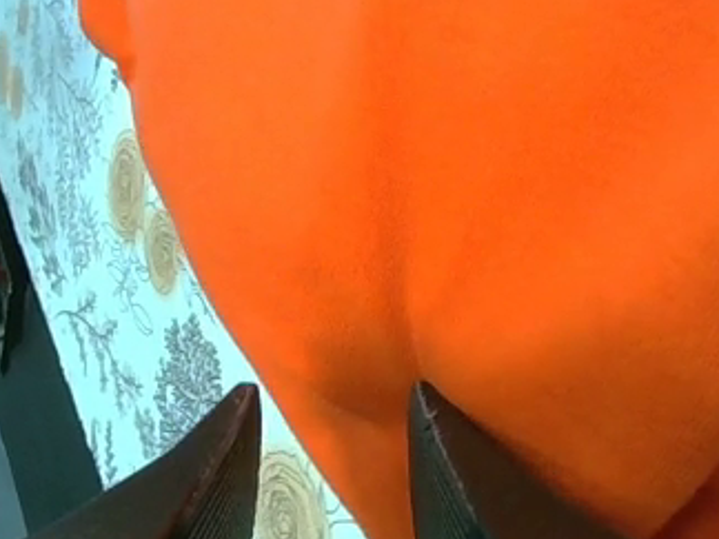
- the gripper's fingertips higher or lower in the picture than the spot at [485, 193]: lower
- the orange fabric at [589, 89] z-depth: 4.1in
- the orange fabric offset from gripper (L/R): 1.2in to the right
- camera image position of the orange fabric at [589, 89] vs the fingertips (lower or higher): higher
